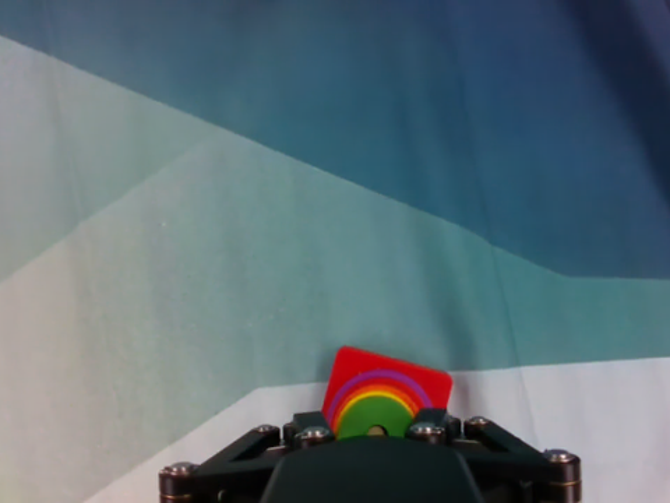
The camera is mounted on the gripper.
Where along the depth axis is point (564, 428), counting from the camera?
0.308 m
What's the camera depth reading for point (553, 157)?
0.320 m
In this photo, does point (226, 419) lie less than 0.2 m from the point the shot was taken from? True or false?
false
What is the depth value of point (251, 356)?
0.326 m
